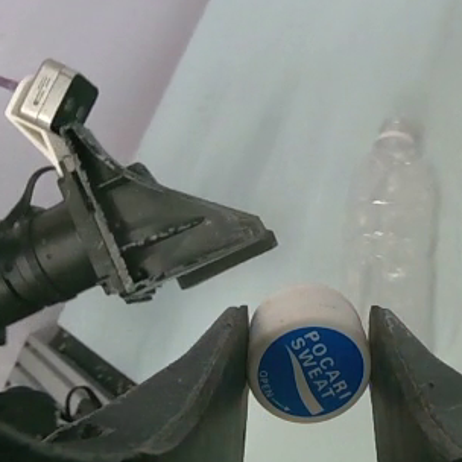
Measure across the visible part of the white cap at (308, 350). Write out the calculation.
Actual size ≈ 3.1 cm
Edges: (308, 286), (308, 421)
Size in the image = 421 - 286 = 135 px
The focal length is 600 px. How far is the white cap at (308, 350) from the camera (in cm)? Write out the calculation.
Depth = focal length × actual size / size in the image = 600 × 3.1 / 135 = 13.8 cm
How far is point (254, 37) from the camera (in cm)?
73.4
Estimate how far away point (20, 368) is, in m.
0.804
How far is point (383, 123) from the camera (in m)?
0.536
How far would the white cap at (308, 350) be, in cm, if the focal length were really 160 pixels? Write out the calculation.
Depth = focal length × actual size / size in the image = 160 × 3.1 / 135 = 3.7 cm
